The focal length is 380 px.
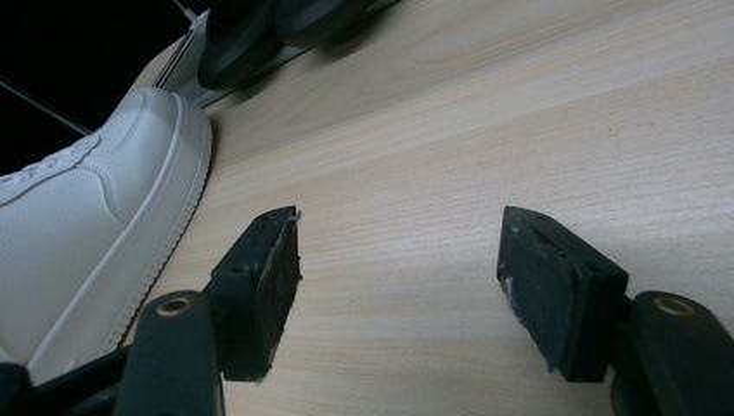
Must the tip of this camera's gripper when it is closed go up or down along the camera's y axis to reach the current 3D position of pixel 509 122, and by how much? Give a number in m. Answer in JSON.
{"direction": "up", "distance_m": 0.039}

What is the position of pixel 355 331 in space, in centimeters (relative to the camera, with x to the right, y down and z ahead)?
(-0.4, 4.4, 13.3)

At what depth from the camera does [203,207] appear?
252mm

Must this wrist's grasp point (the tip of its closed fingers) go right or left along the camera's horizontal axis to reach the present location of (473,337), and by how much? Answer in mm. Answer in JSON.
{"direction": "right", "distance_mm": 22}

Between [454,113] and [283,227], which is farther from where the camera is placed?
[454,113]

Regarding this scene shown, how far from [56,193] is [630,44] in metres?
0.28

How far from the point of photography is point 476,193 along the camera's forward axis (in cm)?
13.4

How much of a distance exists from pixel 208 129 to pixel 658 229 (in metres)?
0.28

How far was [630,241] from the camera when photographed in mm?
99

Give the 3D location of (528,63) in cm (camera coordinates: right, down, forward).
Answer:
(6.6, -5.9, 15.2)

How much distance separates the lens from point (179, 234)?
0.803ft

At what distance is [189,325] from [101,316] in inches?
7.75

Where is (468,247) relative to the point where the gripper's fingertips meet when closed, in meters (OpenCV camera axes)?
(0.025, 0.006, 0.013)

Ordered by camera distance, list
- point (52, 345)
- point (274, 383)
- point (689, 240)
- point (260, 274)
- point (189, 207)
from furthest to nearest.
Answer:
point (189, 207), point (52, 345), point (274, 383), point (689, 240), point (260, 274)

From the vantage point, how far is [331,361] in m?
0.13

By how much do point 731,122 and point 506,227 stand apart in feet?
0.23

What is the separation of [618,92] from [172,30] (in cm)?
182.0

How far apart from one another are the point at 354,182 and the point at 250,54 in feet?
0.52

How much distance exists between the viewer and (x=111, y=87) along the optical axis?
4.487 ft

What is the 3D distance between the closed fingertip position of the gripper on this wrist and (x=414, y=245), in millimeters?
28

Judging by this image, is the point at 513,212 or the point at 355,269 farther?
the point at 355,269

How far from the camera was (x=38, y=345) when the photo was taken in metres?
0.19

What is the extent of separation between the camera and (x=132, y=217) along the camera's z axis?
0.23 metres

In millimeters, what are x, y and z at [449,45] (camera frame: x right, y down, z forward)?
(42, -81, 188)

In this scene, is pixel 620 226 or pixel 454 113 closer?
pixel 620 226

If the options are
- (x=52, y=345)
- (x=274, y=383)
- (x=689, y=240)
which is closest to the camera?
(x=689, y=240)

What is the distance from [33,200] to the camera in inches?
7.95
